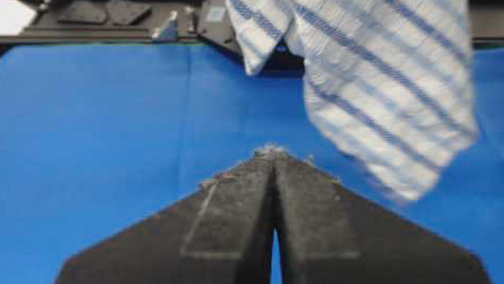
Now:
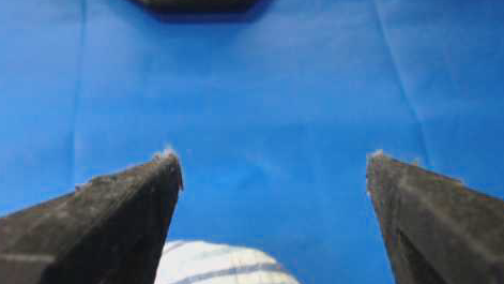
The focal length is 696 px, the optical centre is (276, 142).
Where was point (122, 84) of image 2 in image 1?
[223, 123]
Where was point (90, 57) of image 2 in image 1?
[194, 101]
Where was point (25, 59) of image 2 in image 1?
[136, 102]
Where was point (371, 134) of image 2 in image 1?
[456, 171]
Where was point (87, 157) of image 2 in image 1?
[190, 180]
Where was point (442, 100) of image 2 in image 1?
out of view
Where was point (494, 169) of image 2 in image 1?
out of view
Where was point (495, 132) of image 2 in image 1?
out of view
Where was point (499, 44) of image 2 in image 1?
out of view
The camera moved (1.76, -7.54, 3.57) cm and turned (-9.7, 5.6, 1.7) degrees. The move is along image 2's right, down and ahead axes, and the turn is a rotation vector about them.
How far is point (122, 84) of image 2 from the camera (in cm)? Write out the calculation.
Same point in image 1: (223, 123)
Lens distortion: small
Without the rotation = (223, 123) rotated by (9.7, -5.6, -1.7) degrees = (150, 5)
Disparity in y = 5 - 84 = -79 px
Pixels from centre = 5 - 142 = -137 px
Depth = (focal length * move down - pixels from centre * move ahead) / disparity = (696 * (-7.54) - (-137) * 3.57) / (-79) = (-5247.84 - (-489.09)) / (-79) = -4758.75 / (-79) = 60.2 cm
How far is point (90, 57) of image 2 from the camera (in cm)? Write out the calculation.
Same point in image 1: (194, 101)
Lens distortion: small
Without the rotation = (194, 101) rotated by (9.7, -5.6, -1.7) degrees = (118, -18)
Disparity in y = -18 - 57 = -75 px
Pixels from centre = -18 - 142 = -160 px
Depth = (focal length * move down - pixels from centre * move ahead) / disparity = (696 * (-7.54) - (-160) * 3.57) / (-75) = (-5247.84 - (-571.2)) / (-75) = -4676.64 / (-75) = 62.4 cm
